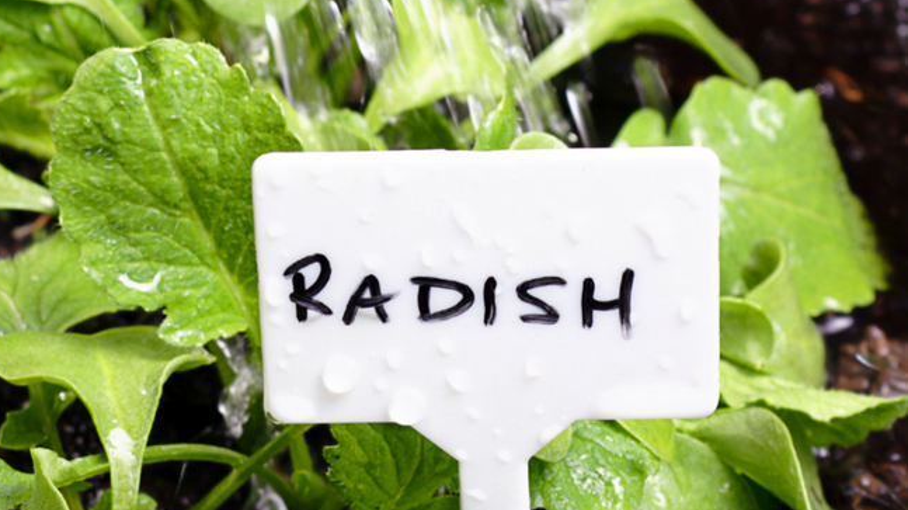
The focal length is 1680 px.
**Question:** distance camera the green stem at (218, 498)
Options: 16.4 cm | 24.2 cm
**Answer:** 24.2 cm

**Question:** What depth does the camera see the green leaf at (167, 183) at?
Options: 13.5 cm | 22.9 cm
**Answer:** 22.9 cm

**Question:** Which lies at a shorter distance from the camera: the point at (403, 316) or the point at (799, 343)?
Options: the point at (799, 343) | the point at (403, 316)
**Answer:** the point at (403, 316)

**Question:** Straight-line distance, the white plastic stake at (490, 312) to the green stem at (218, 498)?
Options: 5.5 cm | 8.8 cm
**Answer:** 5.5 cm

**Question:** Work out which of the point at (740, 207) and the point at (703, 384) is closer to the camera.
Options: the point at (703, 384) | the point at (740, 207)
**Answer:** the point at (703, 384)

**Question:** what depth is the white plastic stake at
Options: 45.1 cm | 21.3 cm | 10.0 cm | 95.9 cm
**Answer:** 21.3 cm

